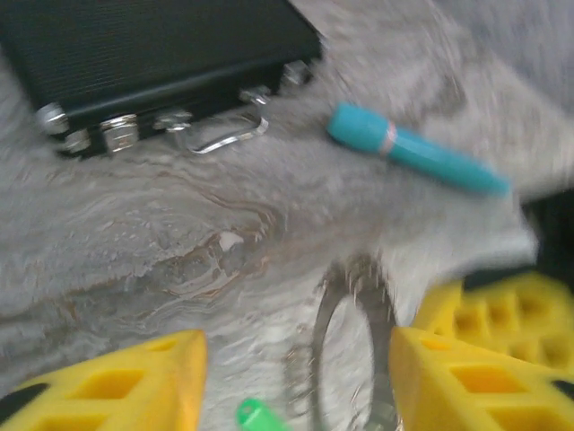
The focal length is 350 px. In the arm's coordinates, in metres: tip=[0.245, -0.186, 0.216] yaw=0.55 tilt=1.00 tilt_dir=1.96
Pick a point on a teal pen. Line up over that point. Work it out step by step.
Teal pen: pixel (413, 148)
Spot straight below the gripper: (233, 397)
Offset right in the picture ≈ 0.179 m
Offset up in the picture ≈ 0.252 m
Picture right, in the arm's axes = (cos(yaw), sin(yaw)) = (cos(0.55), sin(0.55)) = (0.853, 0.523)
Picture up, in the arm's axes = (-sin(yaw), cos(yaw)) = (-0.523, 0.853)
Move = offset right * picture right + offset up * picture up = 0.179 * (0.853, 0.523) + 0.252 * (-0.523, 0.853) = (0.021, 0.309) m
New position = tip + move = (0.245, -0.186) + (0.021, 0.309) = (0.266, 0.123) m
Length of the move = sqrt(0.021^2 + 0.309^2) = 0.310 m
Lined up already (within 0.02 m)? 0.310 >= 0.02, so no
